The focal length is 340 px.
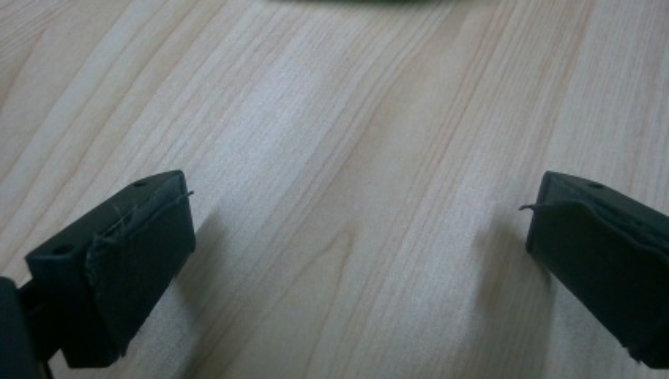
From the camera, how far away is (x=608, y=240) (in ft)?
0.209

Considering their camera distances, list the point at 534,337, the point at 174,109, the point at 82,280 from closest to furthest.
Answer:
the point at 82,280 → the point at 534,337 → the point at 174,109

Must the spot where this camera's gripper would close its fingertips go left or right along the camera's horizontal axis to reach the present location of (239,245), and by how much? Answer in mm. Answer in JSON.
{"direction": "left", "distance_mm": 37}

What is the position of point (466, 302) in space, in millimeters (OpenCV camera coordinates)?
(35, 30, 90)

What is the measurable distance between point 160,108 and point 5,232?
0.055 m

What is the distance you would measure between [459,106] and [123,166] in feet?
0.357

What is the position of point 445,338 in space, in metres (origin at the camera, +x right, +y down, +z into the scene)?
(0.028, 0.038, 0.087)

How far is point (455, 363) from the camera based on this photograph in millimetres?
85

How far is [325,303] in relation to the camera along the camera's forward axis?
9.0 cm

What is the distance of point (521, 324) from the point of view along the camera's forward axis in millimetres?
89

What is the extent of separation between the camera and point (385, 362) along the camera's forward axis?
0.085 meters

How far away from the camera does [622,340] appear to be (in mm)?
64

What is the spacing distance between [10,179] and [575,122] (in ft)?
0.585

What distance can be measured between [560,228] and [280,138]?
0.259ft

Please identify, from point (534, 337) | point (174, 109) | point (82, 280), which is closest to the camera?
point (82, 280)

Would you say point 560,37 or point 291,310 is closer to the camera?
point 291,310

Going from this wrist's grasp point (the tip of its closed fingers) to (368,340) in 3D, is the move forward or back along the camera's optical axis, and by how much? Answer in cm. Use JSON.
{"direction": "back", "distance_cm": 2.5}

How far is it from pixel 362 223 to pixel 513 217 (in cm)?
4.4

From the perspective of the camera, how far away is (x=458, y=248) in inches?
3.78

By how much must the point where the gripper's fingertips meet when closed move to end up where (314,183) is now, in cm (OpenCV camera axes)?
(-1.6, -0.4, -0.9)

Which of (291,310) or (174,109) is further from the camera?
(174,109)

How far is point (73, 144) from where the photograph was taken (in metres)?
0.107

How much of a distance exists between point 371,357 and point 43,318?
0.067 m

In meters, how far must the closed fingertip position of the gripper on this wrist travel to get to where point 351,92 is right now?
0.035

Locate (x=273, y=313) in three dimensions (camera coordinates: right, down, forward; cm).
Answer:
(-1.6, 3.2, 8.9)

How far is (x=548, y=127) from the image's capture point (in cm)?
11.1

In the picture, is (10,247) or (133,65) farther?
(133,65)
